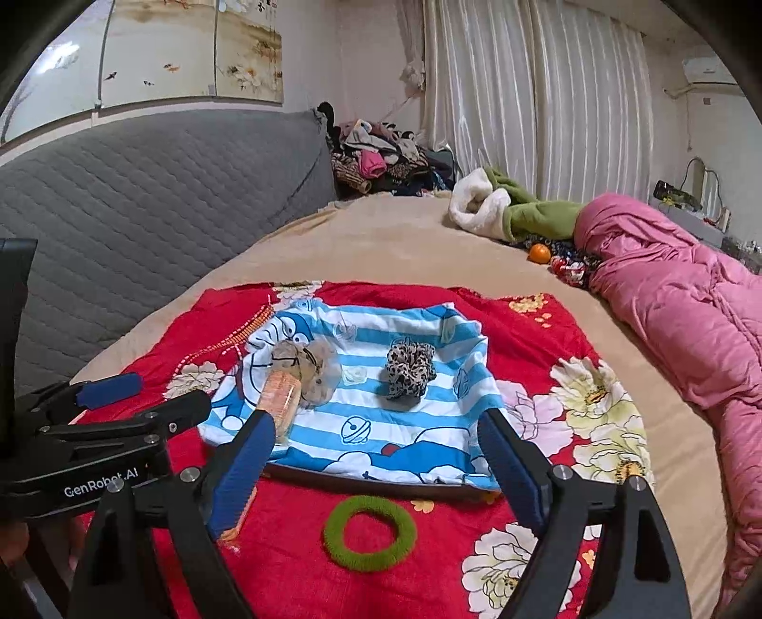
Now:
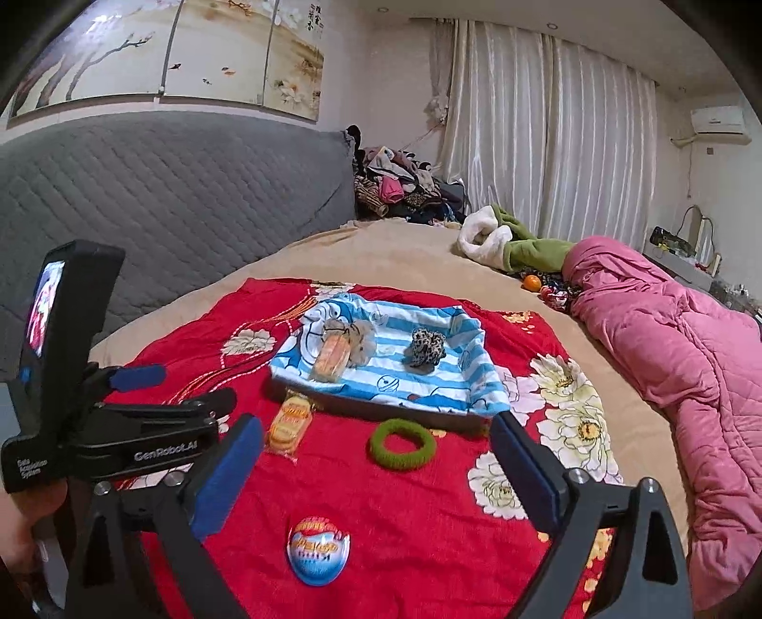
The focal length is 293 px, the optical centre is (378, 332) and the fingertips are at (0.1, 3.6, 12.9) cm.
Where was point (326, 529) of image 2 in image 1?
out of view
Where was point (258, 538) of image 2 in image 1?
out of view
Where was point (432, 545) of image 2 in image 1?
out of view
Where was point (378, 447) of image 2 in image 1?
[336, 540]
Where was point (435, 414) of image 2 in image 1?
[416, 487]
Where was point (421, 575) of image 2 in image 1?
out of view
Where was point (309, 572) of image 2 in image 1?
out of view
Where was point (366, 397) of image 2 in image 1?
[317, 467]
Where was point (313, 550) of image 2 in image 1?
out of view
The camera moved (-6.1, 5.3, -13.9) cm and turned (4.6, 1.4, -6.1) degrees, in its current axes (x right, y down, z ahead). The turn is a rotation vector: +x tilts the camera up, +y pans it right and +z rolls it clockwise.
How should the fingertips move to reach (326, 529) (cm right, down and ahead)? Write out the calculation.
In image 1: out of view, so can't triangulate
Depth by eye: about 20.2 cm
Right of the camera: about -4.4 cm
Down from the camera: about 16.5 cm
Offset = (right, down, depth) - fingertips = (-4.4, 16.5, 20.2) - (0.1, 3.6, 12.9) = (-4.5, 12.9, 7.3) cm
Between the fingers? no
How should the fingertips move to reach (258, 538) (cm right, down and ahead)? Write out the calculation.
In image 1: out of view, so can't triangulate
Depth by eye: about 21.2 cm
Right of the camera: about -11.5 cm
Down from the camera: about 19.7 cm
Offset = (right, down, depth) - fingertips = (-11.5, 19.7, 21.2) - (0.1, 3.6, 12.9) = (-11.6, 16.1, 8.3) cm
Between the fingers? no
